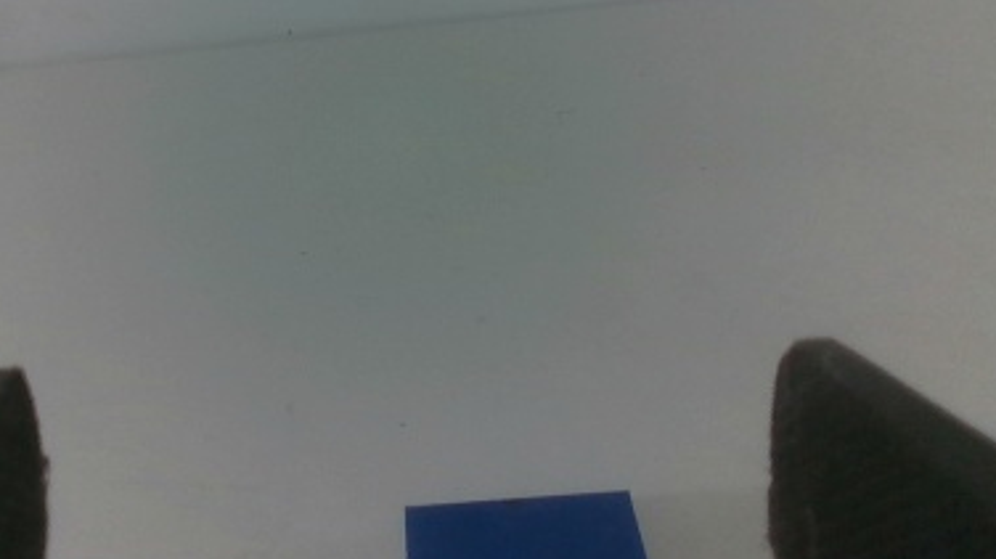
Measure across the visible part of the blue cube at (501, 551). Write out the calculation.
Real span ≈ 5.1 cm
Endpoints: (406, 551), (645, 551)
Span in the image = 645 − 406 = 239 px
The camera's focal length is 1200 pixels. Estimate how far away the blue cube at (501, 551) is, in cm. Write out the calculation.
Distance from the camera = focal length × real span / span in the image = 1200 × 5.1 / 239 = 25.6 cm
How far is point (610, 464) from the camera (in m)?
0.35
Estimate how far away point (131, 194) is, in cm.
51.3
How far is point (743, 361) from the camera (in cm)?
38.0
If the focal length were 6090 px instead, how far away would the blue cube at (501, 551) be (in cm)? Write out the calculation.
Distance from the camera = focal length × real span / span in the image = 6090 × 5.1 / 239 = 130.0 cm
